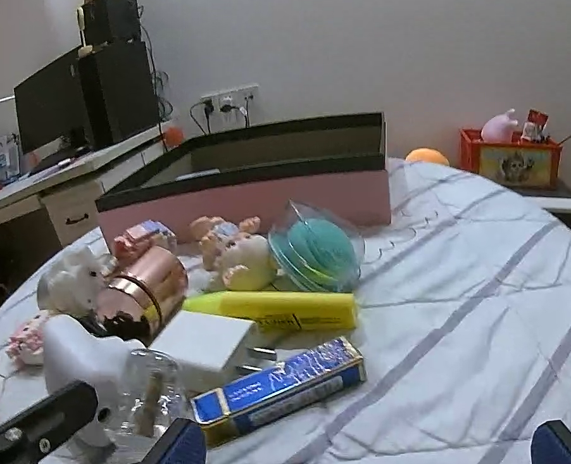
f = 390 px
Looking at the spot at (423, 168) and the cluttered round desk @ (437, 449), the one further back is the spot at (423, 168).
Looking at the spot at (483, 89) and the blue box @ (279, 392), the one further back is the spot at (483, 89).
Looking at the spot at (118, 392) and the spot at (88, 49), the one further back is the spot at (88, 49).
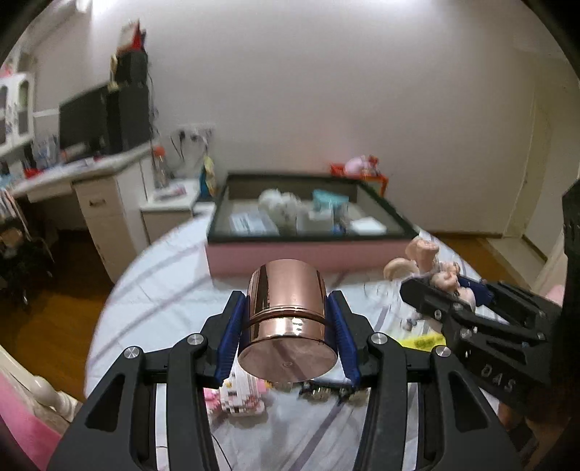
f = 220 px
Looking at the copper canister @ (288, 319) and the bed @ (163, 290), the one further back is the bed.
Looking at the spot at (183, 169) and the spot at (336, 270), the one further back is the spot at (183, 169).
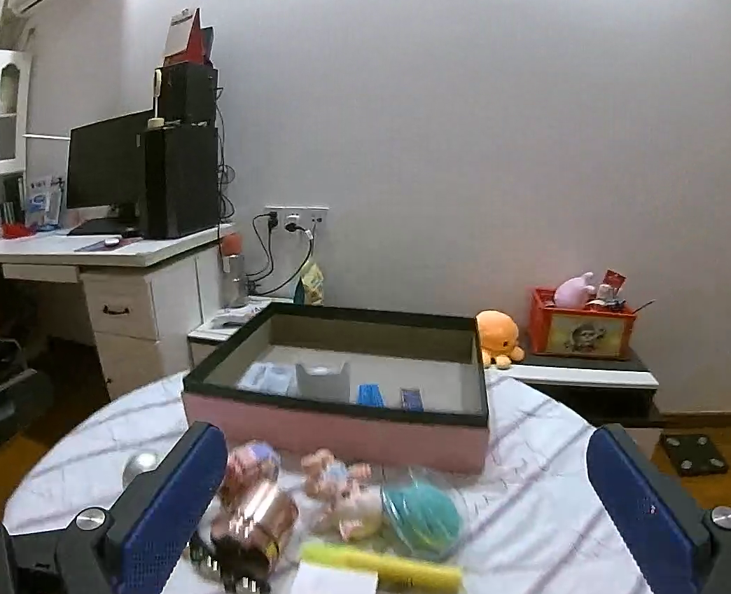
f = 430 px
Looking at the spot at (398, 368) and the round table @ (552, 560), the one further back is the spot at (398, 368).
Looking at the orange plush @ (496, 335) and the teal ball @ (420, 511), the one further back is the orange plush.
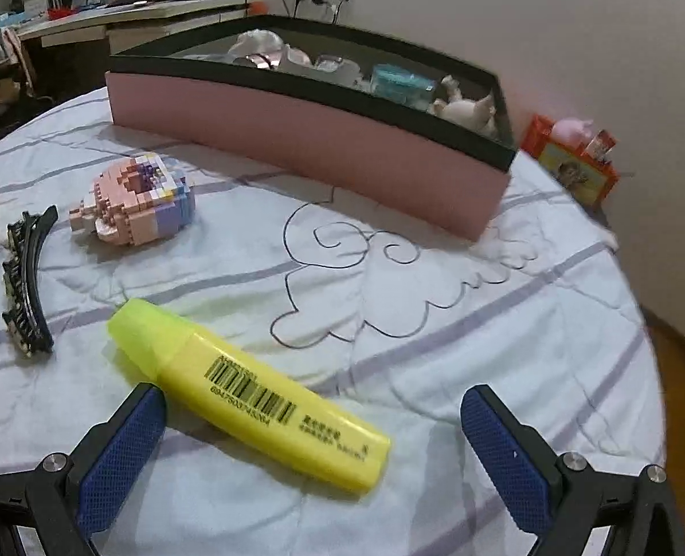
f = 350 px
Looking at the spot at (394, 77) and the yellow highlighter @ (250, 397), the one further back is the spot at (394, 77).
Looking at the spot at (152, 170) and the black hair clip @ (26, 285), the one further back is the spot at (152, 170).
